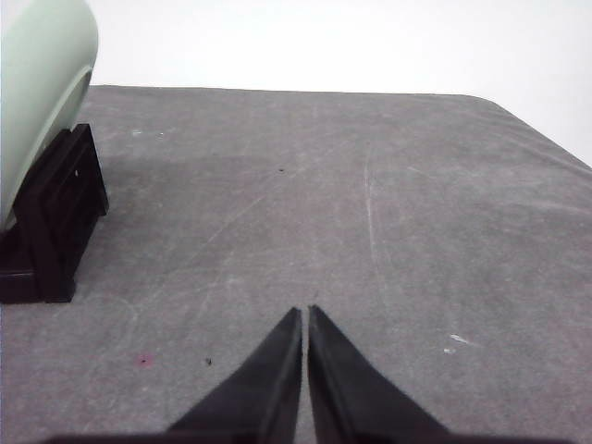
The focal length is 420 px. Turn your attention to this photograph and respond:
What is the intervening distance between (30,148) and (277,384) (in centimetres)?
21.0

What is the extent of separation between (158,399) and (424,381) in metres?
0.149

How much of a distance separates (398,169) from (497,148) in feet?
0.535

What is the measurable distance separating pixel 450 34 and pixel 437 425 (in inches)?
28.43

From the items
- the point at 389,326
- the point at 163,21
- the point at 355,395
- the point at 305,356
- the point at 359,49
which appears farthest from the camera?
the point at 359,49

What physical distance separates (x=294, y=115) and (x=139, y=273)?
0.370 metres

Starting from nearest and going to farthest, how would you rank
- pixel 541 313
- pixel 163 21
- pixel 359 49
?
pixel 541 313, pixel 163 21, pixel 359 49

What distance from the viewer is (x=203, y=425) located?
6.8 cm

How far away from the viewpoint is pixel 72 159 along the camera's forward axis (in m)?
0.291

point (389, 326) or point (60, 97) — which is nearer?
point (60, 97)

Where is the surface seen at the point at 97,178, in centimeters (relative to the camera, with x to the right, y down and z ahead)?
(-17.1, -3.5, 34.8)

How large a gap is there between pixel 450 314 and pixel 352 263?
0.081 m

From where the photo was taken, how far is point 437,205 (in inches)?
16.27

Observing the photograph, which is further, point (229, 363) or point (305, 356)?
point (229, 363)

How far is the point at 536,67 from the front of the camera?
0.711 meters

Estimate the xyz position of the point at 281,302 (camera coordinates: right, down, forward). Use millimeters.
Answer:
(-16, 57, 290)

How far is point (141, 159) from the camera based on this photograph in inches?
17.95

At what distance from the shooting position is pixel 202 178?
1.412ft

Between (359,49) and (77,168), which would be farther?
(359,49)

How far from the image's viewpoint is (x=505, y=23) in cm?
67.0

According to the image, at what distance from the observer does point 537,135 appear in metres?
0.596

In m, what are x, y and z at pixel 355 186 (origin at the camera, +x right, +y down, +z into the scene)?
(0.054, -0.036, 0.438)

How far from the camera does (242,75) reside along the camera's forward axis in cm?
67.8
